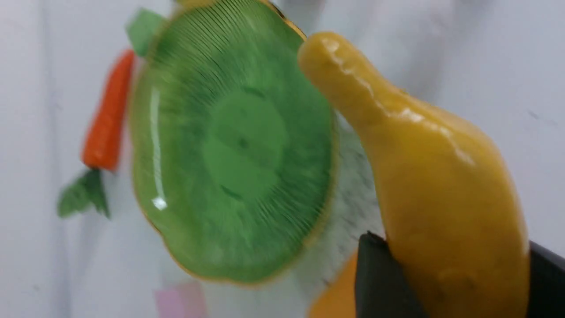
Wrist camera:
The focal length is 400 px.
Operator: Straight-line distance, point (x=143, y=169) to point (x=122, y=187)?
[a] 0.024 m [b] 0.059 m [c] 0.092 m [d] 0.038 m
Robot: c
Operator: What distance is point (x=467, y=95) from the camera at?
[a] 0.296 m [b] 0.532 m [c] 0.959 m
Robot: a
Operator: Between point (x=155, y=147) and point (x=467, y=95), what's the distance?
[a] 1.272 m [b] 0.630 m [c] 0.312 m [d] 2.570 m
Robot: c
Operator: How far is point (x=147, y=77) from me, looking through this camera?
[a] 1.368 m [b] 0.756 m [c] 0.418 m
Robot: c
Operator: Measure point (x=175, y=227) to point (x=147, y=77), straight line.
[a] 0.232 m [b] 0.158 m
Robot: b
